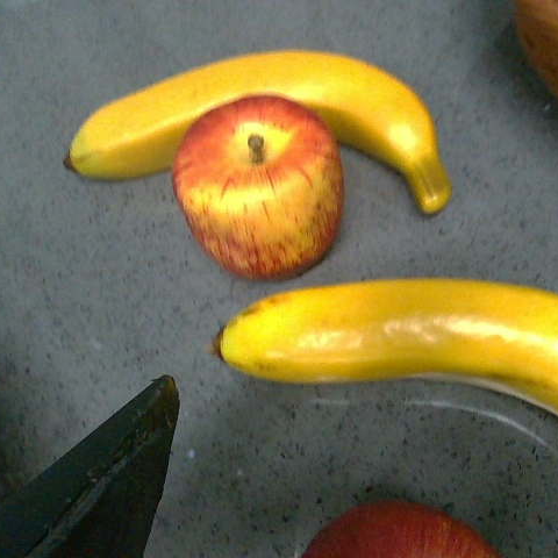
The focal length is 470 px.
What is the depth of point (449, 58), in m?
0.272
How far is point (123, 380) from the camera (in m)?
0.199
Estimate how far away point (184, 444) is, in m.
0.185
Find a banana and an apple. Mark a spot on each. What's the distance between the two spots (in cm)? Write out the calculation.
Banana: at (374, 115), depth: about 21.7 cm
Apple: at (256, 169), depth: about 16.8 cm
Difference across the image: about 6.1 cm
Depth difference = 21.7 - 16.8 = 4.9 cm
Distance = sqrt(difference across the image^2 + depth difference^2) = sqrt(6.1^2 + 4.9^2) = 7.8 cm
